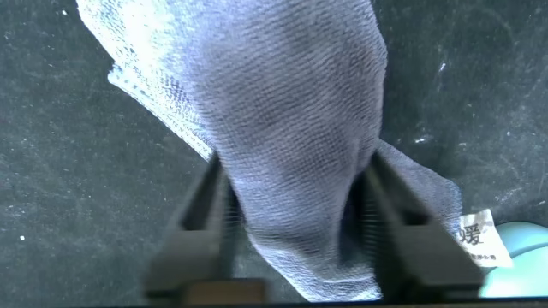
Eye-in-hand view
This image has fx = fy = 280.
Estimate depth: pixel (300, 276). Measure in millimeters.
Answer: 104 millimeters
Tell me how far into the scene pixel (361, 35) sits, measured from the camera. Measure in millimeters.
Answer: 71 millimeters
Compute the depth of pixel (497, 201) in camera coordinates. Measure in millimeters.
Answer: 154 millimeters
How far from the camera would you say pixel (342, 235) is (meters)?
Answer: 0.099 meters
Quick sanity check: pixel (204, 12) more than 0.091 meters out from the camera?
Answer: No
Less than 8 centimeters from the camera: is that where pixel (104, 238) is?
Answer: No
